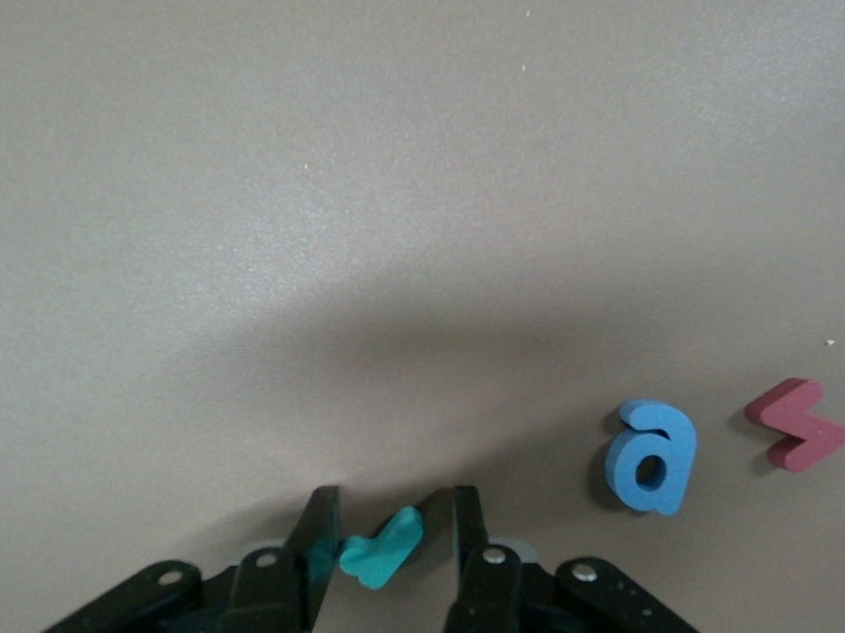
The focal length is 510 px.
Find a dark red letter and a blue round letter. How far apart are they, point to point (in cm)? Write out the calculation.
Dark red letter: at (796, 423), depth ≈ 15.5 cm
Blue round letter: at (651, 456), depth ≈ 15.9 cm
Gap in the image plane ≈ 4.4 cm
Depth gap = 15.9 − 15.5 = 0.4 cm
Straight-line distance = √(gap in the image plane² + depth gap²) = √(4.4² + 0.4²) = 4.4 cm
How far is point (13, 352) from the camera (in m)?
0.146
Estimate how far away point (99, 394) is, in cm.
14.8
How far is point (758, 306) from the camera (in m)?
0.160
